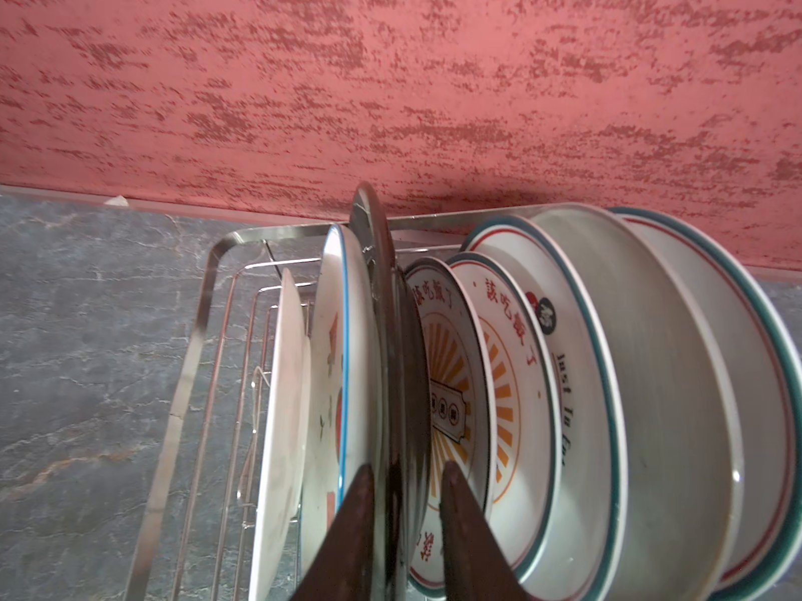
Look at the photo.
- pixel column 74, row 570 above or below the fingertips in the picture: below
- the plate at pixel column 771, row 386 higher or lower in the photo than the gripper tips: higher
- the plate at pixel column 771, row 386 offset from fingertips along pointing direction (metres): 0.032
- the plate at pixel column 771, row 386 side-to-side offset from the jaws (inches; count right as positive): +5.3
